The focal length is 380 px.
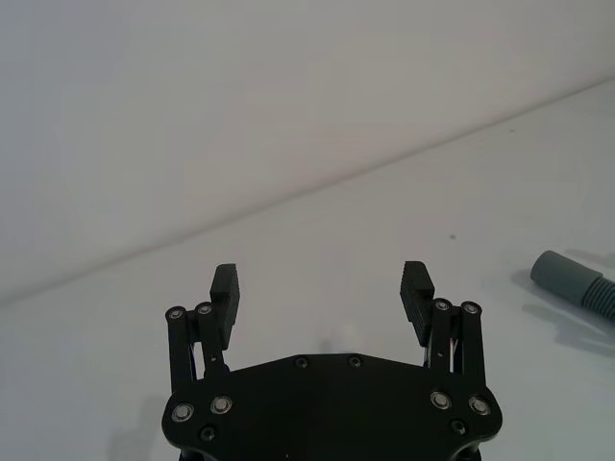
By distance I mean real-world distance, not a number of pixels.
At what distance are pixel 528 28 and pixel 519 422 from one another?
48.9 cm

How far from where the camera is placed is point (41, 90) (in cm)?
28.7

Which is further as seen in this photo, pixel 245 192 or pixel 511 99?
pixel 511 99

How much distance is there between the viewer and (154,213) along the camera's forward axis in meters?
0.382

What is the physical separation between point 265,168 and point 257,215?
0.053 meters

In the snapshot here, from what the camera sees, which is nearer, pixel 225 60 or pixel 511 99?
pixel 225 60

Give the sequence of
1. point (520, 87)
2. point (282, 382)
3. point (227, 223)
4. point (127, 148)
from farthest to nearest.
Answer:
point (520, 87)
point (227, 223)
point (127, 148)
point (282, 382)

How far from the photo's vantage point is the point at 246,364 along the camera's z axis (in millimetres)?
258

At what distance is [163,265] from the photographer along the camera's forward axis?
0.367 metres

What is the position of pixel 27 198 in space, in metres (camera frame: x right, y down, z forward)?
(-0.239, -0.029, 0.321)

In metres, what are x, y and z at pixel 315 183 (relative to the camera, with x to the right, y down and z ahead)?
(0.011, -0.058, 0.457)

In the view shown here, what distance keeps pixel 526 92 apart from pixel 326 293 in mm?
469

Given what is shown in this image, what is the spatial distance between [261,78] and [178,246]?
188mm

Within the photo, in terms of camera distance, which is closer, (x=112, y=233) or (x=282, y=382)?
(x=282, y=382)

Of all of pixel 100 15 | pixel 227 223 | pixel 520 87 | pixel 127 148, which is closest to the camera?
pixel 100 15

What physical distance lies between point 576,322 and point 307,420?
0.246 metres

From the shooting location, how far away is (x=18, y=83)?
279mm

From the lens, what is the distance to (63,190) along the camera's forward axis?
0.331m

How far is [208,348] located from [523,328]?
0.225 metres

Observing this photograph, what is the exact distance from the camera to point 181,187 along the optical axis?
1.250 ft

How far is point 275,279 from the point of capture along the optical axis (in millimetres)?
324

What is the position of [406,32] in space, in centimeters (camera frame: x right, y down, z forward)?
(11.0, -21.8, 41.0)

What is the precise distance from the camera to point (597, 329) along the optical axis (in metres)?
0.250
